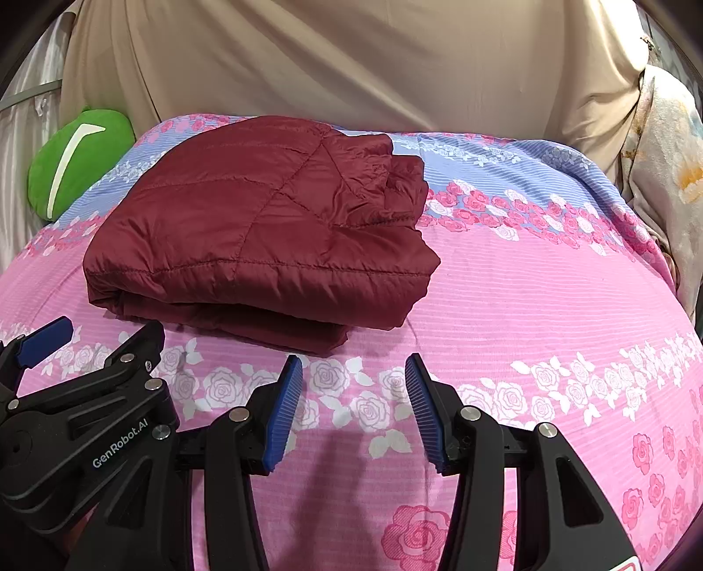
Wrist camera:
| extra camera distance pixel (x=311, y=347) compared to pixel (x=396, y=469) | 0.048 metres. |
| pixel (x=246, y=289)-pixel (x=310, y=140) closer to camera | Pixel (x=246, y=289). |
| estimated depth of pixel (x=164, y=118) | 0.461 metres. |
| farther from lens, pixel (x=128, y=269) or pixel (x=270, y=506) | Pixel (x=128, y=269). |
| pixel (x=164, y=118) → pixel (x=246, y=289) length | 0.707 metres. |
